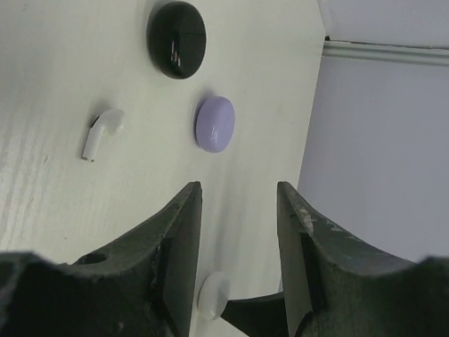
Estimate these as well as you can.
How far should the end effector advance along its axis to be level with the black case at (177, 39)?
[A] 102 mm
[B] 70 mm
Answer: A
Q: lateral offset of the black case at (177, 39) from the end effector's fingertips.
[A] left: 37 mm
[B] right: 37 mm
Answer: A
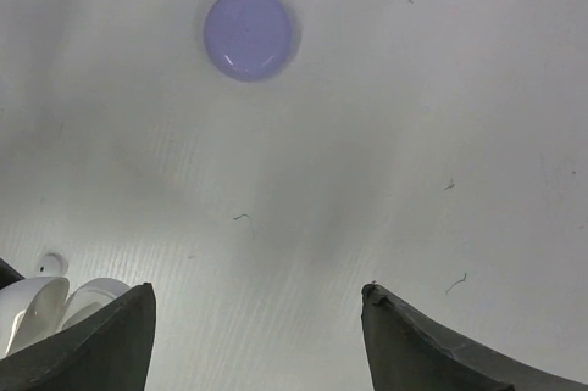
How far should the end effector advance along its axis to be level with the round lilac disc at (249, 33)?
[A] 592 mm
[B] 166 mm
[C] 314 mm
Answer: B
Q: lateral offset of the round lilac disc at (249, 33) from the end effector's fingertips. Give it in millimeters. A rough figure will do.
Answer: Left: 5 mm
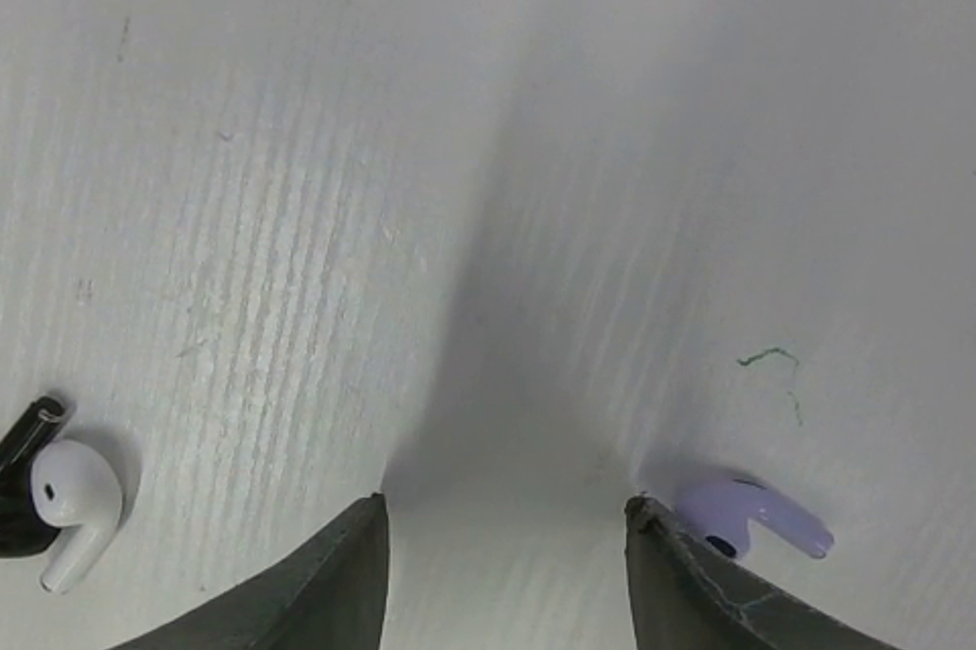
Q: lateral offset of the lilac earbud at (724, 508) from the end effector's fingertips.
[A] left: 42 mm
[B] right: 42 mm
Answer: B
